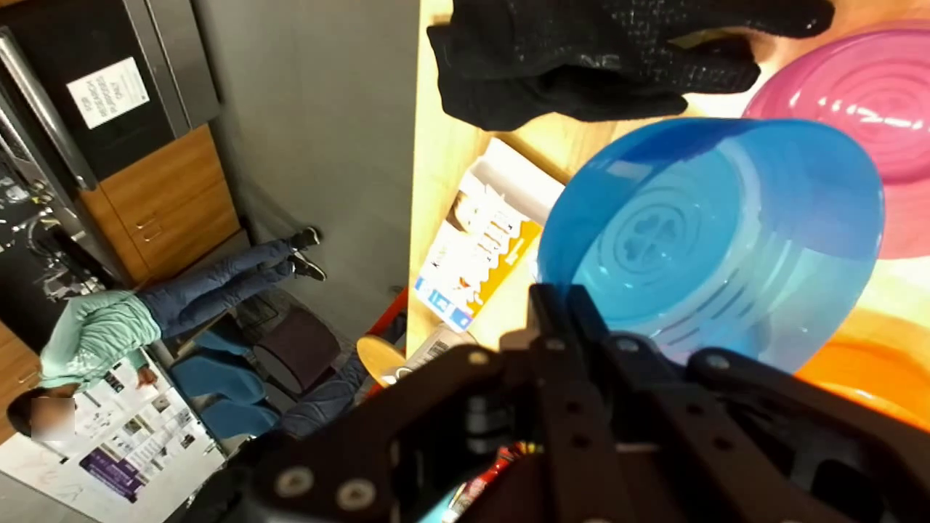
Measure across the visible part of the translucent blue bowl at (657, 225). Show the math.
True size ~ 11.6 cm
Opposite edges: (545, 224), (878, 254)
Apparent size = sqrt((878 - 545)**2 + (254 - 224)**2) = 334 px
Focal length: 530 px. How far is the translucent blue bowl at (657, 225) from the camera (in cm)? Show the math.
Depth = focal length * true size / apparent size = 530 * 11.6 / 334 = 18.4 cm
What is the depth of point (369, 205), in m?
2.651
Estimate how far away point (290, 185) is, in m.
3.002
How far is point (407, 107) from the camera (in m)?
2.052
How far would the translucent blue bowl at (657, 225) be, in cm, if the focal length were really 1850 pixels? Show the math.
Depth = focal length * true size / apparent size = 1850 * 11.6 / 334 = 64.3 cm
